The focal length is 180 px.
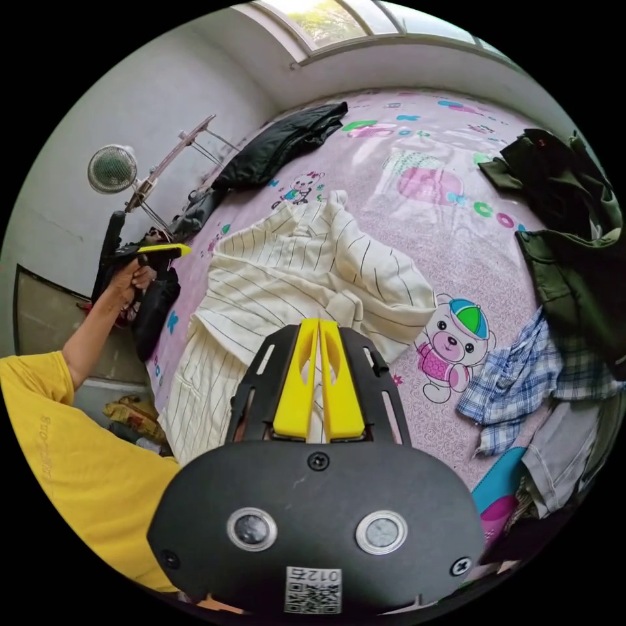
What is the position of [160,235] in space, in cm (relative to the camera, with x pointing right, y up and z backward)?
(-78.5, 43.0, -69.2)

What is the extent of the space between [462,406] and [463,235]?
0.773 feet

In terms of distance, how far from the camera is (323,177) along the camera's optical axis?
36.9 cm

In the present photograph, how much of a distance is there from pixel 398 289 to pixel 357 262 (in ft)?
0.177

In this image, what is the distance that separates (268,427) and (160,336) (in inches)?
27.85

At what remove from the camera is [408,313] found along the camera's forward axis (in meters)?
0.184

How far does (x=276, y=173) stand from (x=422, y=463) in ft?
2.303

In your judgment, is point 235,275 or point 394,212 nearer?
point 394,212

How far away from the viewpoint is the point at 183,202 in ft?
3.295

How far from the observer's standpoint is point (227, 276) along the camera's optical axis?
0.349 metres

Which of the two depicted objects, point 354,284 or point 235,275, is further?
point 235,275

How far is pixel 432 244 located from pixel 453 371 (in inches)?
6.91

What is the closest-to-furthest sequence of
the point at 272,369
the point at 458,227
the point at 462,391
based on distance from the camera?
the point at 272,369 → the point at 462,391 → the point at 458,227

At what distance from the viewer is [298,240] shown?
0.307 m

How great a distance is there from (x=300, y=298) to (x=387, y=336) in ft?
0.437

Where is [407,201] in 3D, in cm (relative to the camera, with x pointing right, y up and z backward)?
(16.5, 20.1, -25.4)

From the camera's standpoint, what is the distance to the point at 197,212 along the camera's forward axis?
58.6cm

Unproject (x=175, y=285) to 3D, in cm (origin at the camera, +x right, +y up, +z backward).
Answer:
(-47.3, 11.2, -52.0)

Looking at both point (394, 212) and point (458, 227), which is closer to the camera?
point (458, 227)

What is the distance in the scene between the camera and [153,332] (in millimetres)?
507

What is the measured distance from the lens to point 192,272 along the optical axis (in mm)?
524

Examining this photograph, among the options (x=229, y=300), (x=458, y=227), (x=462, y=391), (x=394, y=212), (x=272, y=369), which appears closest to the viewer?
(x=272, y=369)

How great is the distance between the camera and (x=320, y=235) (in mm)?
291
